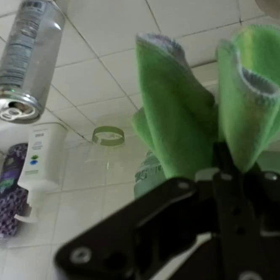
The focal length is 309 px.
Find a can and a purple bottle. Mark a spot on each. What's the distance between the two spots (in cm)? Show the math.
Can: at (25, 57), depth ~ 33.2 cm
Purple bottle: at (8, 187), depth ~ 67.7 cm
Difference in the image plane ~ 29.0 cm
Depth difference = 67.7 - 33.2 = 34.5 cm
Straight-line distance = sqrt(difference in the image plane**2 + depth difference**2) = sqrt(29.0**2 + 34.5**2) = 45.1 cm
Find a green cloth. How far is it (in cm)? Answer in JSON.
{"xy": [181, 116], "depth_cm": 17.0}
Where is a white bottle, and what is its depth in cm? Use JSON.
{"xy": [42, 157], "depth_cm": 61.2}
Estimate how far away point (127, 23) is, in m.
0.427
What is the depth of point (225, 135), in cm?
15.8
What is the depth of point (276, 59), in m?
0.162
